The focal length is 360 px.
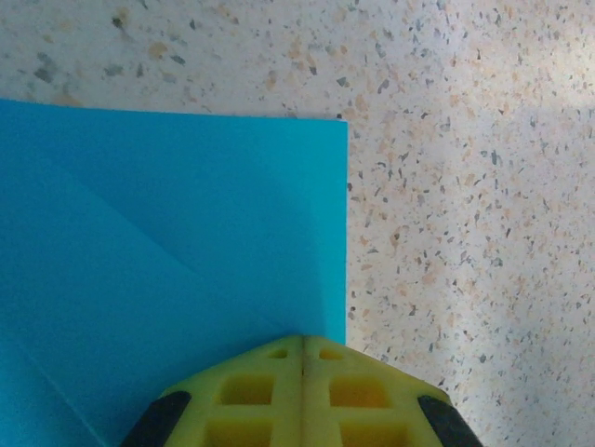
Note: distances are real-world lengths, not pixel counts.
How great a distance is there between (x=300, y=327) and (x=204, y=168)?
0.150 feet

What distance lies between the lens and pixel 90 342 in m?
0.067

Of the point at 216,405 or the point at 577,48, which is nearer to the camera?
the point at 216,405

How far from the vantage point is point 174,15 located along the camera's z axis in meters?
0.072

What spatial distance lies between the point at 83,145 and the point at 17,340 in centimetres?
3.5

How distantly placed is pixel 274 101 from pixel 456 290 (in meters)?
0.087

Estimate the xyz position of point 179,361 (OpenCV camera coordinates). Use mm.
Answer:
(-25, 29, 76)

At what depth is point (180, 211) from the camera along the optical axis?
0.073 meters

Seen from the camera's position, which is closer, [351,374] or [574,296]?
[351,374]

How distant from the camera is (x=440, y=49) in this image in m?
0.108

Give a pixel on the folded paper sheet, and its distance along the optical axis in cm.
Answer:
(186,233), 7.4 cm

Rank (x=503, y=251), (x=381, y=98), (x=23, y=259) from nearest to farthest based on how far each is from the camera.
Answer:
(x=23, y=259) < (x=381, y=98) < (x=503, y=251)

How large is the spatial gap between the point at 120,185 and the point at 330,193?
0.048 m

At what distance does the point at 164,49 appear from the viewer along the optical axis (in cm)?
7.1

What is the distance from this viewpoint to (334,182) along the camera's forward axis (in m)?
0.092

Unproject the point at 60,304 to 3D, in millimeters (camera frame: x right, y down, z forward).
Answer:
(-42, 15, 64)

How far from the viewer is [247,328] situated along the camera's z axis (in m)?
0.083

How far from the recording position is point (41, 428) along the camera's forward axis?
65 millimetres
